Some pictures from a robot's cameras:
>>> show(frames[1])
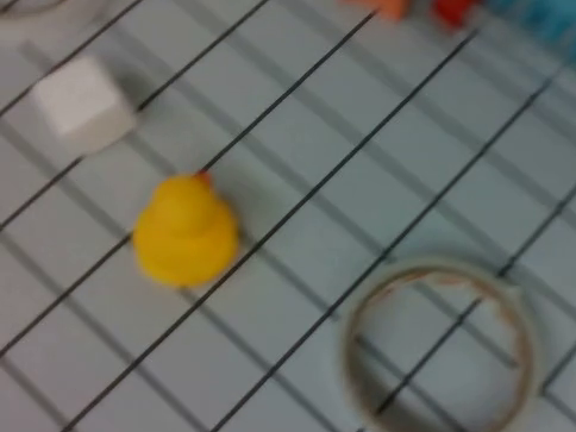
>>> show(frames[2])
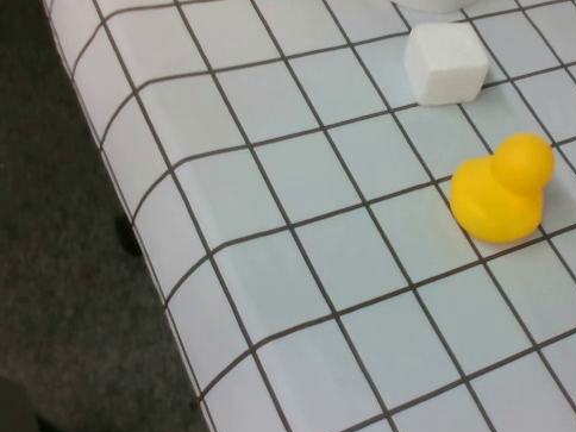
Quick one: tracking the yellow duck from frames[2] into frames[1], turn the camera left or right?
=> left
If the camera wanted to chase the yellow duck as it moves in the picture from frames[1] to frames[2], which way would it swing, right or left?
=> right
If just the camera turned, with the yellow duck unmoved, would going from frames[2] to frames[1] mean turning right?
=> yes
